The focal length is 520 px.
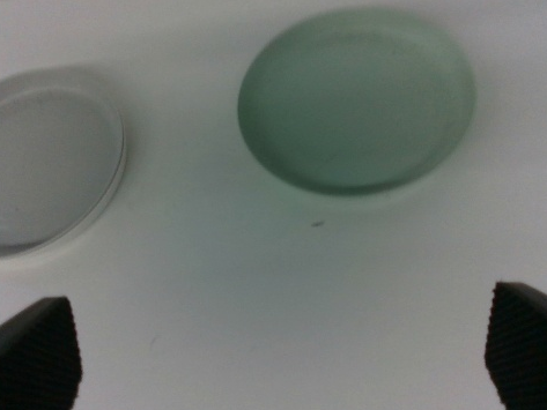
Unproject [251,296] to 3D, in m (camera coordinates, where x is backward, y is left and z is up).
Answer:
(-0.377, 0.016, -0.066)

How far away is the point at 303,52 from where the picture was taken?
0.469 m

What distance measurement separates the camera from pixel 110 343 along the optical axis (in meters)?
0.374

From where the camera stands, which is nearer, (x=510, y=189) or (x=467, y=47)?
(x=510, y=189)

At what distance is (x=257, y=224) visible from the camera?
405 mm

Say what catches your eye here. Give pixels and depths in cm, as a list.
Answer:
- green bowl [357,101]: 43.6 cm
- grey bowl [22,171]: 45.5 cm

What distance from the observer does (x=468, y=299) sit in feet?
1.158

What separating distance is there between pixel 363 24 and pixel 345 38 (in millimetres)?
20

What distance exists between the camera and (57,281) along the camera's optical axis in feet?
1.321

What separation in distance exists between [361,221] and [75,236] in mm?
227

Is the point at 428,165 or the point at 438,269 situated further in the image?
the point at 428,165

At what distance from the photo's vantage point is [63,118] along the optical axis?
48.0cm

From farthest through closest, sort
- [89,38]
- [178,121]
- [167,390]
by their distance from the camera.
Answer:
[89,38] > [178,121] > [167,390]

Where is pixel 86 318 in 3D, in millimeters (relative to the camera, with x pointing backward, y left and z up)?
(-385, 139, -84)

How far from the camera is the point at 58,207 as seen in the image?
0.430 m

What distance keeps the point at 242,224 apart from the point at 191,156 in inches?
3.22

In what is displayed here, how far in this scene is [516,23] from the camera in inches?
17.43

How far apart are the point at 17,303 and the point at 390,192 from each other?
297mm
